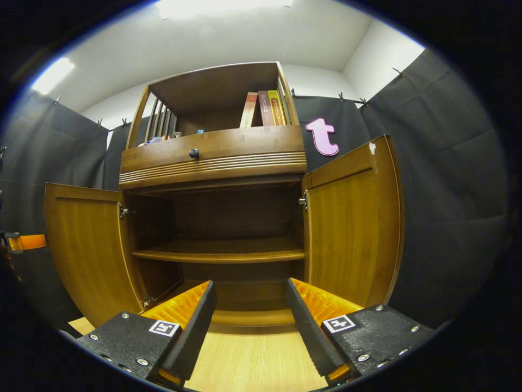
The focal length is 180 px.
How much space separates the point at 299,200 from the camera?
0.458m

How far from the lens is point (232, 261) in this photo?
0.448m

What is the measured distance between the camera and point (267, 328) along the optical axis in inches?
18.65

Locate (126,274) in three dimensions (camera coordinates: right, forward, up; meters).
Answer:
(-0.438, 0.392, -0.300)

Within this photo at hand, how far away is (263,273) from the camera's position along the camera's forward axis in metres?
0.849

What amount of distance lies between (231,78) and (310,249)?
83.8 centimetres

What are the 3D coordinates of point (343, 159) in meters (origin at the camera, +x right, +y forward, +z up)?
(0.134, 0.254, 0.065)

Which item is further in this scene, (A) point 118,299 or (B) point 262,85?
(B) point 262,85

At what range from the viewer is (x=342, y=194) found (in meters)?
0.271

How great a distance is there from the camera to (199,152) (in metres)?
0.433

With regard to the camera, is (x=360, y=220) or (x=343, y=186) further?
(x=343, y=186)

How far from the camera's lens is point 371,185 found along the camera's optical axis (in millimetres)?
191

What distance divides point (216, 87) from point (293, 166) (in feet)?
2.103

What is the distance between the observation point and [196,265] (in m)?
0.857

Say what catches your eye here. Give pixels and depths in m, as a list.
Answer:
- bare inner shelf (221, 251): 0.549 m
- wooden shoe cabinet (213, 155): 0.432 m

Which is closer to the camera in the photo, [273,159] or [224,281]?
[273,159]

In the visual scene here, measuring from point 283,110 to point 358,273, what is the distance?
669 mm

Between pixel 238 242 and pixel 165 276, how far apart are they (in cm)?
41.3
